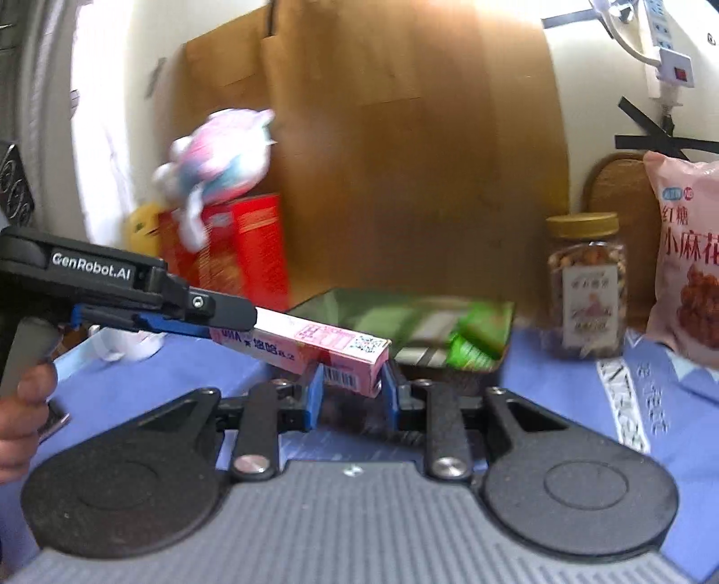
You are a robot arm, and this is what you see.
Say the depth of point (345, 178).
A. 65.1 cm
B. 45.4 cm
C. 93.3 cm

B.

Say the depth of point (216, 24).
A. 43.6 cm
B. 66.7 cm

A.

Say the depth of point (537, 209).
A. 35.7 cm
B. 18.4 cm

A.

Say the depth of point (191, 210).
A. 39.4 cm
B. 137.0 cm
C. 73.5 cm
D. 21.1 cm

A.

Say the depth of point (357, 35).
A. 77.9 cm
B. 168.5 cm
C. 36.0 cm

C.

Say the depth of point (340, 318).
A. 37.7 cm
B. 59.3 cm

A.

